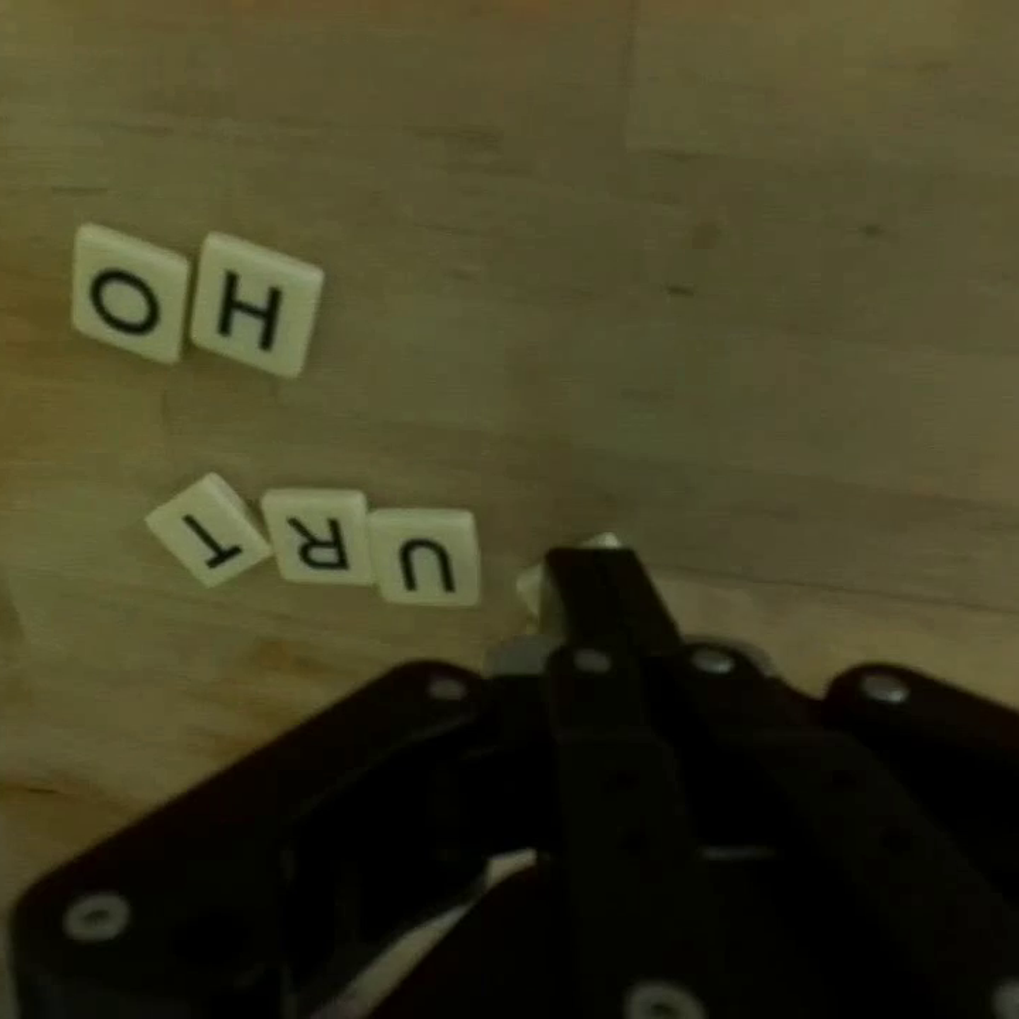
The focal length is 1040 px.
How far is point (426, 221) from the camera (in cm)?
14.9
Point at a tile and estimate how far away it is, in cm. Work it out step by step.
Location: (255, 285)
Endpoints: (195, 286), (314, 325)
Apparent size = √((314 - 195)² + (325 - 286)²) = 125 px
Real size ≈ 1.9 cm
Depth = focal length × real size / apparent size = 1040 × 1.9 / 125 = 15.8 cm
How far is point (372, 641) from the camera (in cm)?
20.0
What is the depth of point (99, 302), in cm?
16.6
